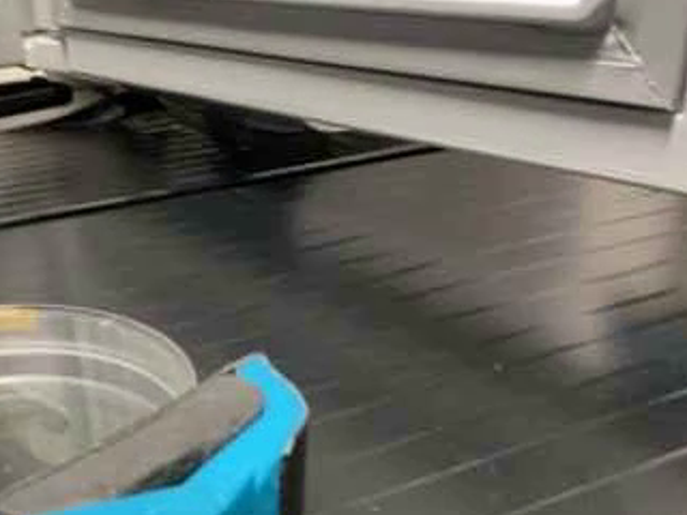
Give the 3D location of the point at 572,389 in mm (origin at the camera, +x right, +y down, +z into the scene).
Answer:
(52, 30, 228)

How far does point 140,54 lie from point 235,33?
0.070 metres

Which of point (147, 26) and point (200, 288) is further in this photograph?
point (147, 26)

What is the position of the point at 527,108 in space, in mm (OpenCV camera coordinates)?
(49, -40, 270)

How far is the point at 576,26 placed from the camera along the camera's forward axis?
0.811ft

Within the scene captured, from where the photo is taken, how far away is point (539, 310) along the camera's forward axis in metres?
0.271

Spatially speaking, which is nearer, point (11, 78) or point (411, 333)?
point (411, 333)

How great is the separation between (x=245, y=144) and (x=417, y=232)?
0.423ft

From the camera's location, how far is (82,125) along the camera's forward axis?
1.551ft

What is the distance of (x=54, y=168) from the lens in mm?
403

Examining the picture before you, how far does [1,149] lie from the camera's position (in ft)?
1.429

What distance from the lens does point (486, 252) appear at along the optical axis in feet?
1.021

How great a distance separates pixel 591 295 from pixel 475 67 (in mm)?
71

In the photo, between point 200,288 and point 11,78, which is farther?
point 11,78

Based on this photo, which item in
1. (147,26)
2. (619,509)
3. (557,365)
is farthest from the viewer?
(147,26)

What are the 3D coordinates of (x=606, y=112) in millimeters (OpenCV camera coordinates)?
(65, -36, 255)

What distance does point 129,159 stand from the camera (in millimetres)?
417

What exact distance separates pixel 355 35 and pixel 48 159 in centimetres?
17.8

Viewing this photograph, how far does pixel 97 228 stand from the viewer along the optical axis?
0.333m

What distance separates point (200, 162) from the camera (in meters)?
0.414

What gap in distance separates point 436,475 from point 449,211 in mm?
169

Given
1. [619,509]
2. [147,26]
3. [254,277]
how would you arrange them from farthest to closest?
1. [147,26]
2. [254,277]
3. [619,509]
